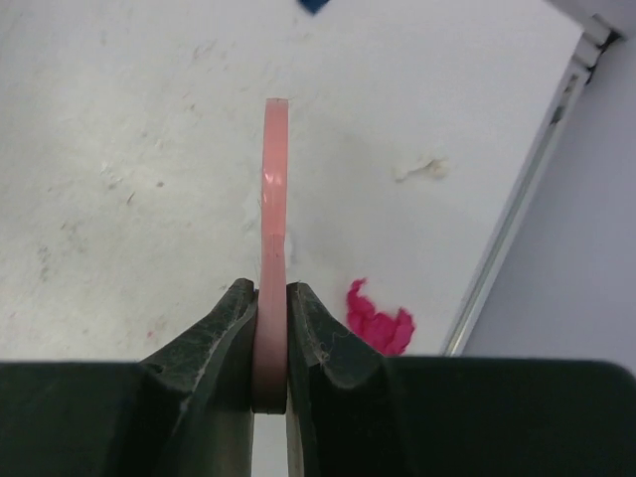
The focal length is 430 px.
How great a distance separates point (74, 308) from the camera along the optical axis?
347 mm

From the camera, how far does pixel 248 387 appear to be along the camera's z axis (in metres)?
0.10

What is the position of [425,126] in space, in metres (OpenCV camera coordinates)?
(0.105, -0.111, 0.437)

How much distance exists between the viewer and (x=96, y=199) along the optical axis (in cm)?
35.2

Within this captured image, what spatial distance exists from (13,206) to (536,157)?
0.51 metres

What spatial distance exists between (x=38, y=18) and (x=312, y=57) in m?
0.24

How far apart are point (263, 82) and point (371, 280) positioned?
0.21m

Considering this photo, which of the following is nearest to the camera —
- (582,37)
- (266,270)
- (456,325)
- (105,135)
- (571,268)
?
(266,270)

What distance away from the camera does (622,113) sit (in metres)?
0.46

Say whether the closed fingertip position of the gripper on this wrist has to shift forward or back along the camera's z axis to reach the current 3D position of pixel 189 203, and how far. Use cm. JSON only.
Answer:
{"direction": "forward", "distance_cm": 22.5}

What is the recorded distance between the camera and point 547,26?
18.80 inches

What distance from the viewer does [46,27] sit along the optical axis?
13.46 inches

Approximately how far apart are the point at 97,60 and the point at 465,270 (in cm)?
39.6

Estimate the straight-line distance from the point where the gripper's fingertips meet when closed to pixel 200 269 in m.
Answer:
0.24

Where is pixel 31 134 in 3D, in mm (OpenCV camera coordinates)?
(-240, -87, 338)

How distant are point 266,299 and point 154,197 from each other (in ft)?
0.92

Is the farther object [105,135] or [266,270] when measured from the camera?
[105,135]

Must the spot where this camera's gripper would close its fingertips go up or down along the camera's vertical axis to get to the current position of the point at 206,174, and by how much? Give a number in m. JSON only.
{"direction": "up", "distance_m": 0.075}

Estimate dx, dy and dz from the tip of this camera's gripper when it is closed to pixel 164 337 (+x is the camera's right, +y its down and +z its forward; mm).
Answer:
(-118, 69, 219)

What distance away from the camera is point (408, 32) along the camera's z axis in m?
0.43

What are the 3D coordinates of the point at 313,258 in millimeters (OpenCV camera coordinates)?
(-5, 19, 404)

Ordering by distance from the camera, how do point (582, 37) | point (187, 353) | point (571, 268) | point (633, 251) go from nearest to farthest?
point (187, 353)
point (633, 251)
point (571, 268)
point (582, 37)

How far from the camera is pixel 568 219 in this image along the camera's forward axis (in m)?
0.45

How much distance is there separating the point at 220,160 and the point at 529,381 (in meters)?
0.37

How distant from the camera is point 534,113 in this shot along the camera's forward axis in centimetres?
47.2

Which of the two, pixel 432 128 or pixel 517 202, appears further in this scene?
pixel 517 202

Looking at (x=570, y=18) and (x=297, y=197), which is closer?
(x=297, y=197)
